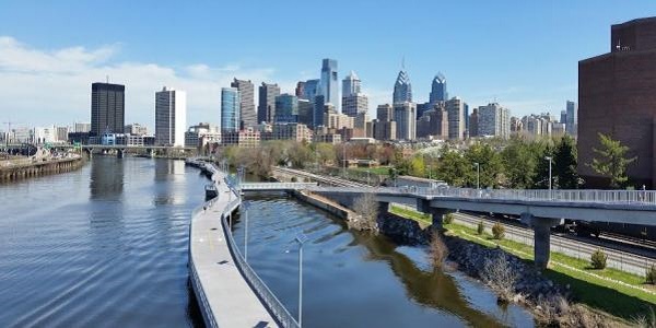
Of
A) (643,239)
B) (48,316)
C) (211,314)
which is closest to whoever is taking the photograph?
(211,314)

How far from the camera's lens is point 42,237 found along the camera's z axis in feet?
198

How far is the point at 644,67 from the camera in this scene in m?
58.5

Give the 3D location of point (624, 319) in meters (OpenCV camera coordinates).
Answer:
(18.17, 9.54, 33.03)

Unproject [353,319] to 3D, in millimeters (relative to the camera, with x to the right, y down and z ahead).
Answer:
(1725, 10457, 36219)

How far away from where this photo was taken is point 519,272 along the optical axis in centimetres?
4384

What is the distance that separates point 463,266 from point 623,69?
3002 cm

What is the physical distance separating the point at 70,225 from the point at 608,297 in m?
60.8

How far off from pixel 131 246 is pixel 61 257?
7.32 metres

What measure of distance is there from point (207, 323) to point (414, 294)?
59.8ft

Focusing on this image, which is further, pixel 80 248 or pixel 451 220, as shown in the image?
pixel 451 220

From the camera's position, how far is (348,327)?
34.6 m

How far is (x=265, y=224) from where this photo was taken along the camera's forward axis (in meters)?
72.9

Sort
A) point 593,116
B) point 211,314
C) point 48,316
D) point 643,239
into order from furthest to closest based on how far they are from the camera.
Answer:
1. point 593,116
2. point 643,239
3. point 48,316
4. point 211,314

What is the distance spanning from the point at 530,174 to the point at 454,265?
112ft

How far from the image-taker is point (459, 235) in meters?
58.6

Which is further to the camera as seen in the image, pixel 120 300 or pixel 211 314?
pixel 120 300

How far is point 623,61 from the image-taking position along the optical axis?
60.0m

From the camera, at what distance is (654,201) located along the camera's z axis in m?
36.3

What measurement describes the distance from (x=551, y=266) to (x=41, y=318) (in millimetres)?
38217

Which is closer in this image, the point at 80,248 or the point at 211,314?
the point at 211,314

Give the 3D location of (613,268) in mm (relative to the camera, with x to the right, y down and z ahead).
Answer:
(22568, 8242, 42594)

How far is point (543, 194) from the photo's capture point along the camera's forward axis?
4559 cm
